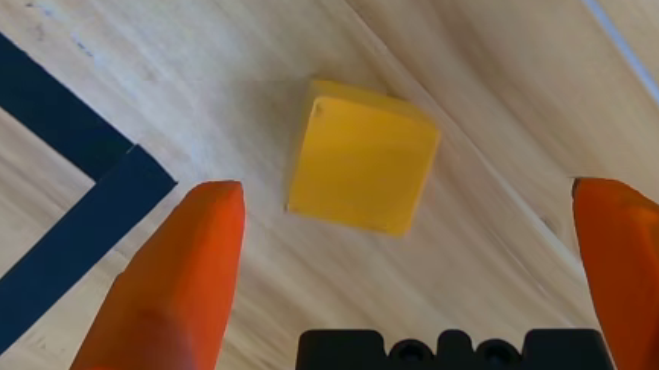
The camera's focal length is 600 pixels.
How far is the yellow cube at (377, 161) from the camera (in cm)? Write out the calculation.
True span ≈ 4.1 cm
Edges: (299, 144), (428, 173)
Span in the image = sqrt((428 - 299)^2 + (173 - 144)^2) = 132 px
Depth = focal length * true span / span in the image = 600 * 4.1 / 132 = 18.6 cm
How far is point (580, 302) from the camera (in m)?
0.259
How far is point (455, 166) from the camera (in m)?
0.230
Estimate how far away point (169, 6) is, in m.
0.196
